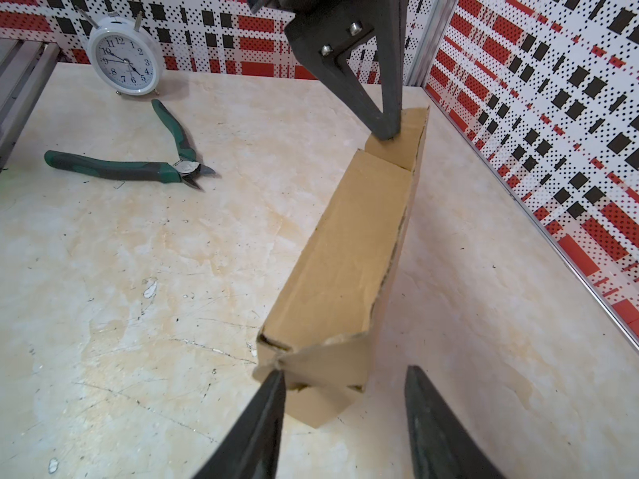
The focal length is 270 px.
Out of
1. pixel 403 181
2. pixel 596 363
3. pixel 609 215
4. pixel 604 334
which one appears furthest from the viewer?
pixel 609 215

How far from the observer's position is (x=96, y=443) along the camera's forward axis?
0.21m

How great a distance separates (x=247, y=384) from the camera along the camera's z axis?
0.24m

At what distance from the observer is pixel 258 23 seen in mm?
529

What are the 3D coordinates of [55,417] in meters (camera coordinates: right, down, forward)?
(-0.194, 0.123, 0.219)

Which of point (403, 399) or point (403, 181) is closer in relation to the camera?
point (403, 181)

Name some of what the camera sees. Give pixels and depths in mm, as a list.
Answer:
- box (348, 256): 146 mm
- white alarm clock (126, 62): 407 mm

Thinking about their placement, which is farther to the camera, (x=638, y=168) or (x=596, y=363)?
(x=638, y=168)

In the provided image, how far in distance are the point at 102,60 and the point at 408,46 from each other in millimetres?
603

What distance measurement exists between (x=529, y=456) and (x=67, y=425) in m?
0.39

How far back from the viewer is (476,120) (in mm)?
559

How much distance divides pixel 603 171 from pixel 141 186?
64.9cm

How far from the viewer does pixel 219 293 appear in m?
0.29

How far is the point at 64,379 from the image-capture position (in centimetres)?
23.2

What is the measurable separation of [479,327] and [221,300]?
29.0cm

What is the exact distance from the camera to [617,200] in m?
0.36

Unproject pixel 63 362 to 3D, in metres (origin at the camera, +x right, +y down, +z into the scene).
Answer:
(-0.206, 0.093, 0.239)

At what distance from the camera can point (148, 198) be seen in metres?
0.34
